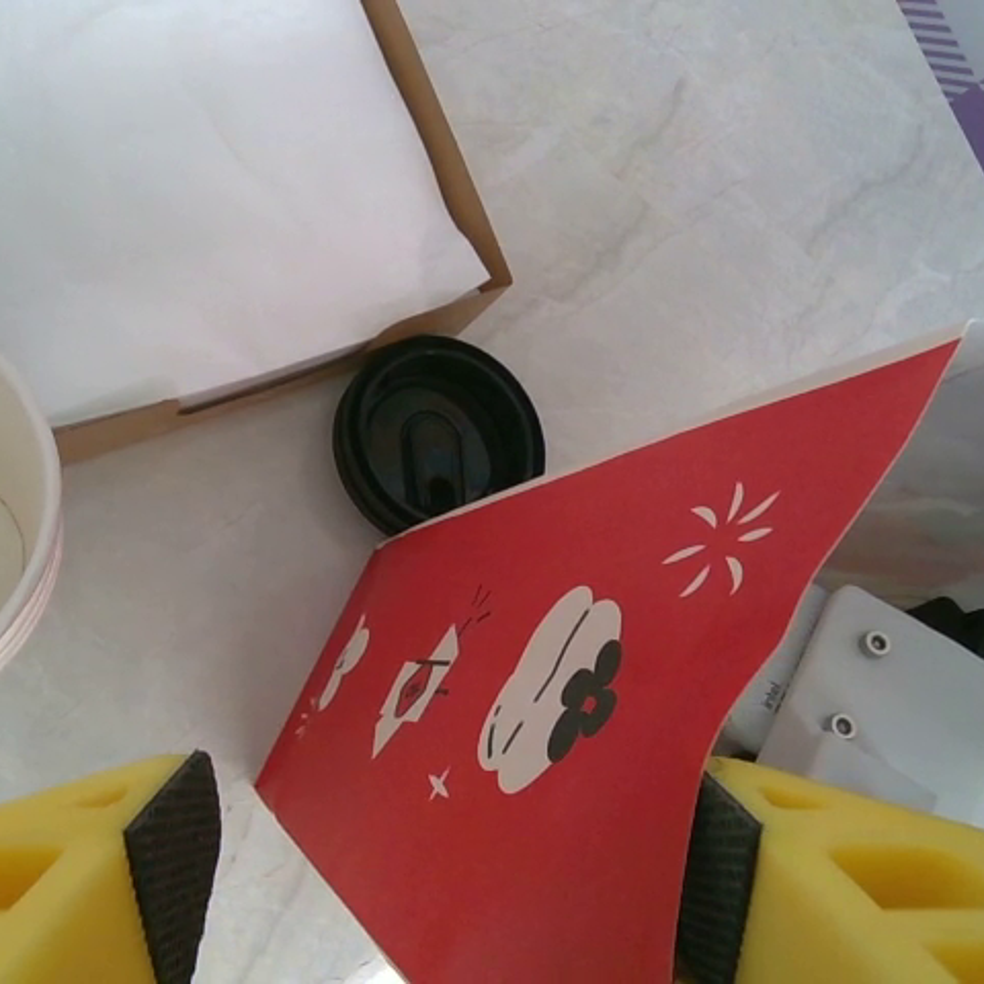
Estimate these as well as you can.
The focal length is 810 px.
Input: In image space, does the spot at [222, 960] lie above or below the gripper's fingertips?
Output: Below
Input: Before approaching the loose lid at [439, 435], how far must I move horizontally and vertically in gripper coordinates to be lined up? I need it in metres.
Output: Right 0.001 m / down 0.058 m
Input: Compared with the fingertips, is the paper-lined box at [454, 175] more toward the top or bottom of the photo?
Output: Top
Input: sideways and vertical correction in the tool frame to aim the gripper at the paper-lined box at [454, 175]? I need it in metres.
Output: Right 0.007 m / up 0.045 m
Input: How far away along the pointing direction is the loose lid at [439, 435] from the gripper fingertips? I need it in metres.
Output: About 0.257 m
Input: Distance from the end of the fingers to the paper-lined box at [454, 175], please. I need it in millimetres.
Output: About 299 mm
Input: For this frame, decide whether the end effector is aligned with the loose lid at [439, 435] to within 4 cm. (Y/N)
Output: N
